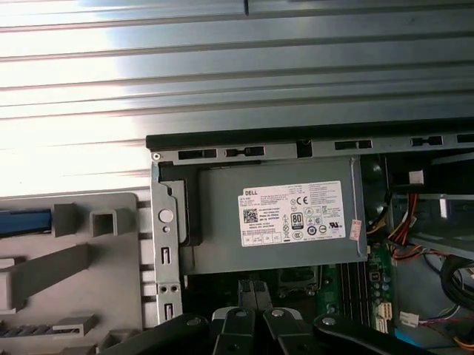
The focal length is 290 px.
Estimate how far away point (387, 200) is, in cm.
32.2
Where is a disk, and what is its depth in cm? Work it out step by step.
Location: (23, 220)
Edge pixels: (25, 210), (26, 233)
Size in pixels = √((26 - 25)² + (233 - 210)²) = 23 px
Physical size ≈ 2.2 cm
Distance = focal length · physical size / size in pixels = 290 · 2.2 / 23 = 27.7 cm
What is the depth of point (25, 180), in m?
0.369
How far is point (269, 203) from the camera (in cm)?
21.6
